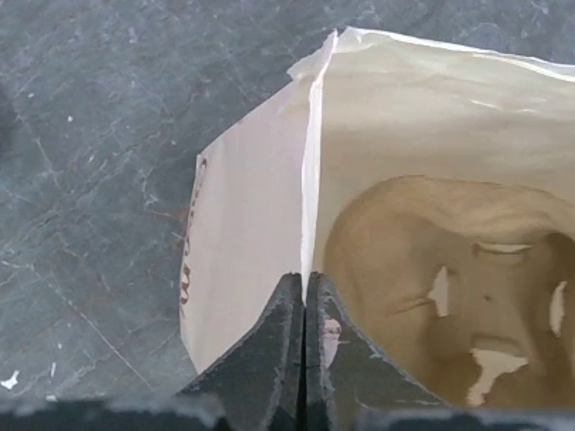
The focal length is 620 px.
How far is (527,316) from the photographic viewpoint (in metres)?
0.208

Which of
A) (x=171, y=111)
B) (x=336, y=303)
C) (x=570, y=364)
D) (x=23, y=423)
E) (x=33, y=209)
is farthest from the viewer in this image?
(x=171, y=111)

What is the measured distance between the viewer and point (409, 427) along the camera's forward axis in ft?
0.109

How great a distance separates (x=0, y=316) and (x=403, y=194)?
253 millimetres

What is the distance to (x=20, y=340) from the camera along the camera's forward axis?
1.155 feet

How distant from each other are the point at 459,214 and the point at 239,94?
233 millimetres

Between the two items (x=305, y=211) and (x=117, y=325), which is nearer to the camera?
(x=305, y=211)

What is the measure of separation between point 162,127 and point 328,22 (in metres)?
0.141

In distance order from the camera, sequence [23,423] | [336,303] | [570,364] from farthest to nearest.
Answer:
[570,364] → [336,303] → [23,423]

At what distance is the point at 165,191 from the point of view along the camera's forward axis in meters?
0.386

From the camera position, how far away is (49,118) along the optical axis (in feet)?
1.228

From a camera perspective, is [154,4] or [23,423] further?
[154,4]

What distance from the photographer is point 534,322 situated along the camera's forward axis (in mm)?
207

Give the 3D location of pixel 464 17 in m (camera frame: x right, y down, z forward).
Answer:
(0.136, -0.152, 0.466)

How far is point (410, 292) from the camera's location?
0.220 m

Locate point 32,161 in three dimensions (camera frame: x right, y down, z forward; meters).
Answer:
(-0.150, -0.032, 0.368)

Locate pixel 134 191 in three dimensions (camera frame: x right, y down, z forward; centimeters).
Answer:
(-9.3, -1.5, 38.1)

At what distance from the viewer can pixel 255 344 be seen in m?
0.100

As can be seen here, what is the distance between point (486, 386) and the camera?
211 millimetres

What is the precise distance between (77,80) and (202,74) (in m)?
0.077

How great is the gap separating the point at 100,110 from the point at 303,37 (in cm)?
14.6

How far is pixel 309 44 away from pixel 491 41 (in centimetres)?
15.0

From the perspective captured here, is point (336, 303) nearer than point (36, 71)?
Yes
